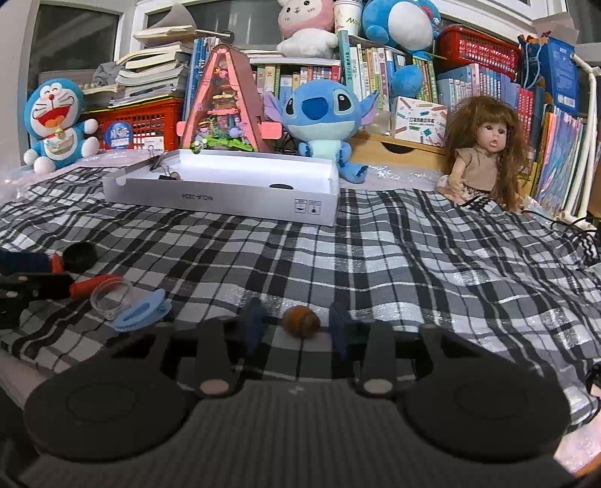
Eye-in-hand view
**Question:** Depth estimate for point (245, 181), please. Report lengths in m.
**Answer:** The depth is 0.402 meters.

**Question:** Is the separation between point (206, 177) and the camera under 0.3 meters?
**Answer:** No.

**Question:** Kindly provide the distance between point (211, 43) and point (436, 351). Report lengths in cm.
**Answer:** It's about 67.6 centimeters.

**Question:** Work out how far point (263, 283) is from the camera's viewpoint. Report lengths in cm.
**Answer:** About 19.0 centimeters from the camera.

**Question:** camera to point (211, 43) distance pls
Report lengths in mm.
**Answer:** 493 millimeters from the camera.

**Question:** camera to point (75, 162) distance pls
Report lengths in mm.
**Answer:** I'd estimate 522 millimeters.

